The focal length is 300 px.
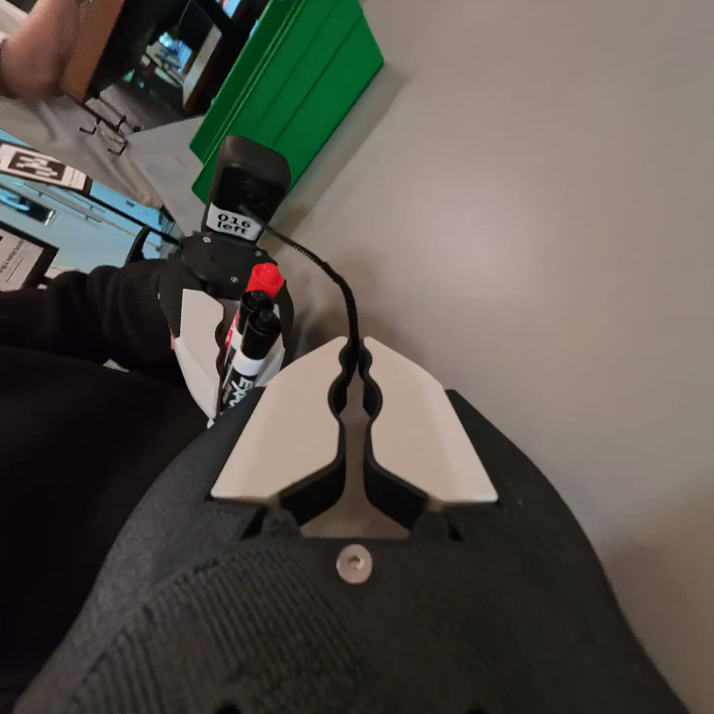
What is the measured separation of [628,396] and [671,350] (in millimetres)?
24

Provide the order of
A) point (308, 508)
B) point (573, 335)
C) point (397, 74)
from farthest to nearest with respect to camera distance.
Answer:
point (397, 74) > point (573, 335) > point (308, 508)

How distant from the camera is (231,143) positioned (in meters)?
0.182

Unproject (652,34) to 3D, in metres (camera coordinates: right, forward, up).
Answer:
(0.169, 0.171, 0.185)

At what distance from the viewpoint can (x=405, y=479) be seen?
6.9cm

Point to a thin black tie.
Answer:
[344, 286]

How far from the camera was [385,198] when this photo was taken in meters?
0.284

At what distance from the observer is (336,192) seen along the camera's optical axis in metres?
0.347

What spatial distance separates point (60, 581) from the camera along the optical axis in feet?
0.716

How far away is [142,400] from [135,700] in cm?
37.5

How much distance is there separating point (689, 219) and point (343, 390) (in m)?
0.175

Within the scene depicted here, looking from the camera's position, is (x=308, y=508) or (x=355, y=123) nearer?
(x=308, y=508)

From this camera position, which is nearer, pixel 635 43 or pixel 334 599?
pixel 334 599

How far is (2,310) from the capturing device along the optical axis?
34.1 cm

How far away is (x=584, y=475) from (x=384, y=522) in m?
0.110

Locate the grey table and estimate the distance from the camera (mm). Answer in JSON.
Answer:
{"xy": [541, 231], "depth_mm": 178}

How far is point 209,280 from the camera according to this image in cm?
22.2

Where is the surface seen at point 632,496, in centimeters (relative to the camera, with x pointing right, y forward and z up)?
(11.0, 11.9, -5.6)

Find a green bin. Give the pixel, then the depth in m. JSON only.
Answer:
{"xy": [293, 89], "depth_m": 0.347}

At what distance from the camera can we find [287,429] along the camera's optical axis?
0.267 feet
